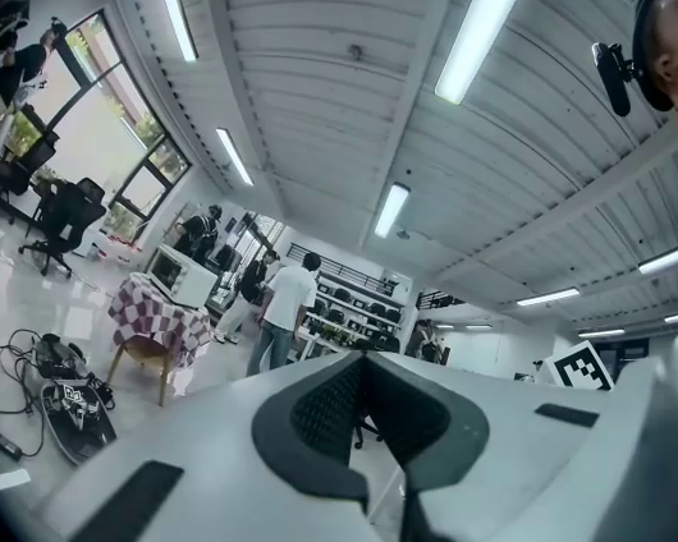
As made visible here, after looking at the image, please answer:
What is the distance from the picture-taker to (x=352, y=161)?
2222mm

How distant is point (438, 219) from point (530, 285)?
100.25 inches

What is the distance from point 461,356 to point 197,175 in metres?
8.860

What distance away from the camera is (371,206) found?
2658mm

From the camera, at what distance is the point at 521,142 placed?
1.012 metres

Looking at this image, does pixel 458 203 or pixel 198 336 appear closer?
pixel 198 336

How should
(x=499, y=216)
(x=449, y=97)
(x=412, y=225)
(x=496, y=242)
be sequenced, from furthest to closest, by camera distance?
(x=412, y=225)
(x=496, y=242)
(x=499, y=216)
(x=449, y=97)

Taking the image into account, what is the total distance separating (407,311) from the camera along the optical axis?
145.56 inches

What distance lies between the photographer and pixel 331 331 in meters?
3.494

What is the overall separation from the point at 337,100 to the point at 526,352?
6.423 m

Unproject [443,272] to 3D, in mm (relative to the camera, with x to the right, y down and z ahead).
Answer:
(2222, 65, 3771)

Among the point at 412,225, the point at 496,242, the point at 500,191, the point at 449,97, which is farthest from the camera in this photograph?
the point at 412,225

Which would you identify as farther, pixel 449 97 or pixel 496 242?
pixel 496 242

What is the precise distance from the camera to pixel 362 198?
2.844m

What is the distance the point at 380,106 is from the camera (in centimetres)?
140.0

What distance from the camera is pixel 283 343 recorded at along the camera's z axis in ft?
6.343

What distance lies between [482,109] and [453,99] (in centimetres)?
50.1

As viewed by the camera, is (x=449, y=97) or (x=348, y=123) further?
(x=348, y=123)

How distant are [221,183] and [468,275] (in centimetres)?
580.4

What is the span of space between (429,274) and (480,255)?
1518 mm

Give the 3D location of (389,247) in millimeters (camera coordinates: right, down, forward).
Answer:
(1050, -491, 3902)

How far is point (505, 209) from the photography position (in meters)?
1.711

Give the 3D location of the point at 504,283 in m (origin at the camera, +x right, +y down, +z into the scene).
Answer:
(3.253, 0.298, 3.029)
